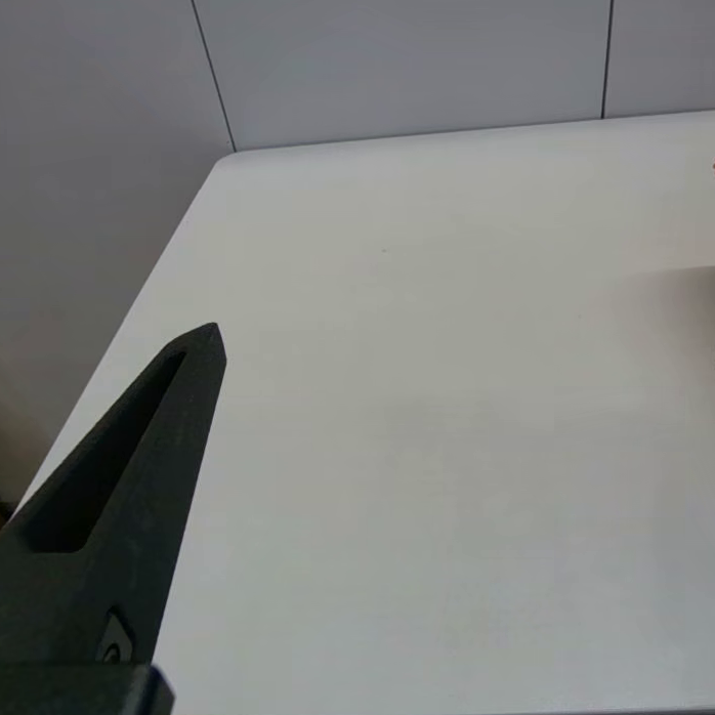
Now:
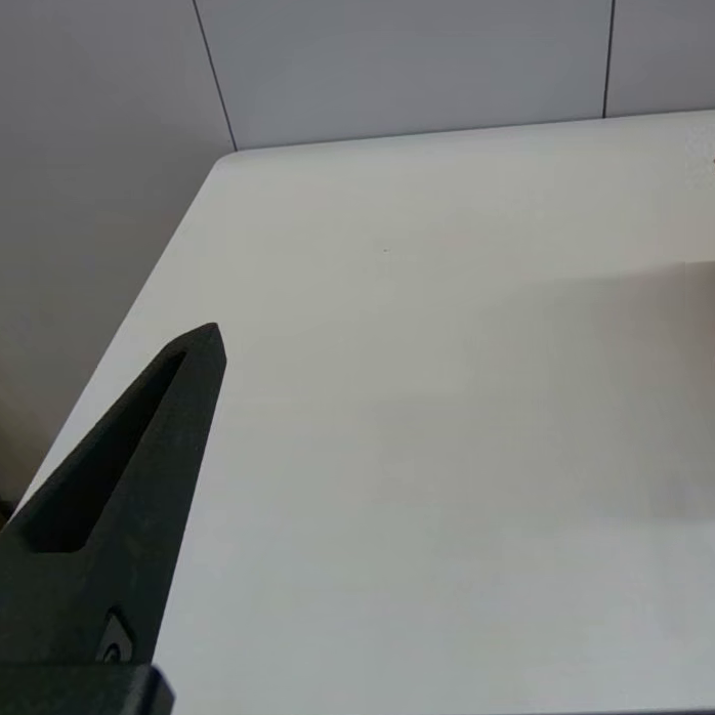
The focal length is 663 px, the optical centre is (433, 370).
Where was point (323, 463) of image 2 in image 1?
[323, 465]
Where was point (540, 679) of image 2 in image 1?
[541, 683]
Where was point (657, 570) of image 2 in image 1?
[658, 573]
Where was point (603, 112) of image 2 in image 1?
[602, 113]
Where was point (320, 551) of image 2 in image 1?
[320, 554]
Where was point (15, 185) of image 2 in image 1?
[15, 186]
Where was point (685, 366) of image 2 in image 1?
[687, 368]
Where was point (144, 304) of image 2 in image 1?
[144, 305]
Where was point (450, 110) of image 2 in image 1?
[450, 111]
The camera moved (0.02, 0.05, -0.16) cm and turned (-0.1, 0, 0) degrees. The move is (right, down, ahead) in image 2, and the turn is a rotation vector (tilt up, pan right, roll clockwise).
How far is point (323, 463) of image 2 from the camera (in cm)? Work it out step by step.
In image 1: (323, 465)
Lens distortion: small
Corrected for the turn = (323, 465) rotated by (0.1, 0, 0) degrees = (323, 464)
Disparity in y = 464 − 463 = 1 px, too small to triangulate
Depth by eye ≈ 36.9 cm
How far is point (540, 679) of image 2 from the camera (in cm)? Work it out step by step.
In image 1: (541, 683)
Lens distortion: small
Corrected for the turn = (541, 683) rotated by (0.1, 0, 0) degrees = (541, 682)
Disparity in y = 682 − 679 = 3 px, too small to triangulate
Depth by eye ≈ 27.1 cm
